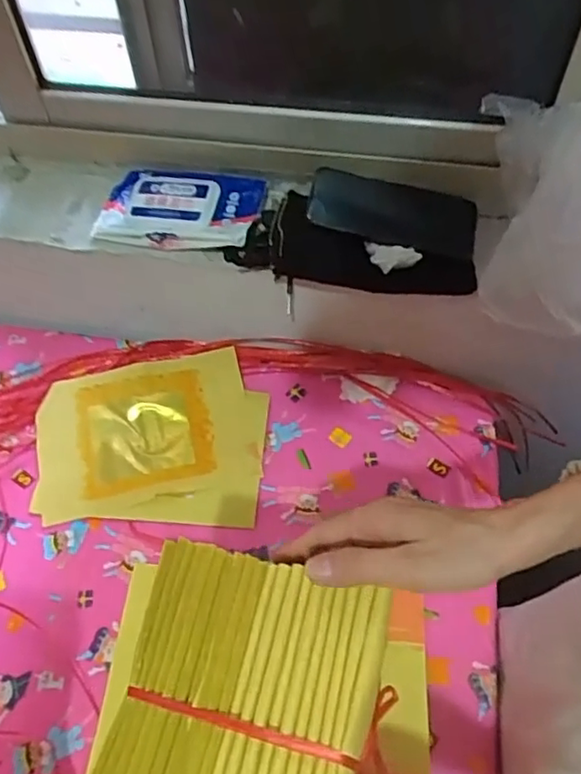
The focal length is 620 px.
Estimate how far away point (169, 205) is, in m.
0.635
